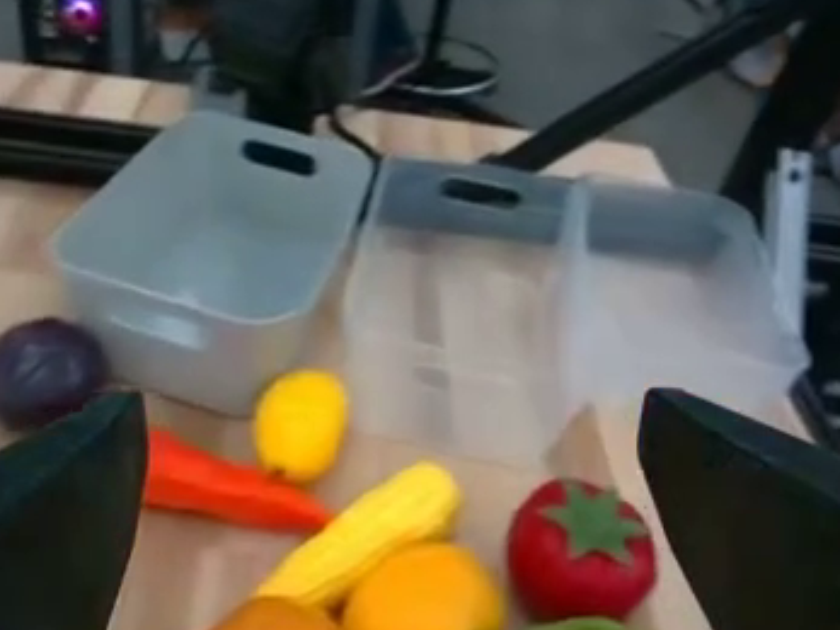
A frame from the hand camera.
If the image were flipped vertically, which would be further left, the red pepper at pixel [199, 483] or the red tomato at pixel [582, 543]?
the red pepper
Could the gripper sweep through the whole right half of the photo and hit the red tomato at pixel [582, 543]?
yes
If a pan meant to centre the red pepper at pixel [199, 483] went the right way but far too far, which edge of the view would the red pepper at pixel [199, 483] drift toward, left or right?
right
